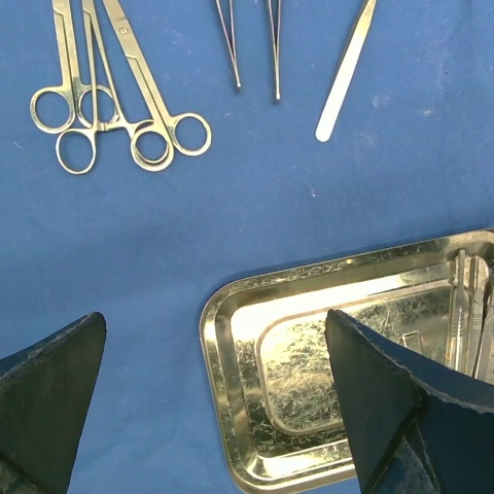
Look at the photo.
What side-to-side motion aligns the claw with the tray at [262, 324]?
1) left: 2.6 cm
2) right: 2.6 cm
2) right: 2.6 cm
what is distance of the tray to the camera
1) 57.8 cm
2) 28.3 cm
2) 28.3 cm
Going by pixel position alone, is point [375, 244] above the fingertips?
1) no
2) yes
2) yes
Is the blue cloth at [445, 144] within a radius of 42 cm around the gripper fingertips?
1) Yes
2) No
1) Yes
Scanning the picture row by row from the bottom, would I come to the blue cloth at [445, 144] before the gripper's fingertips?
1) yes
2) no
2) no
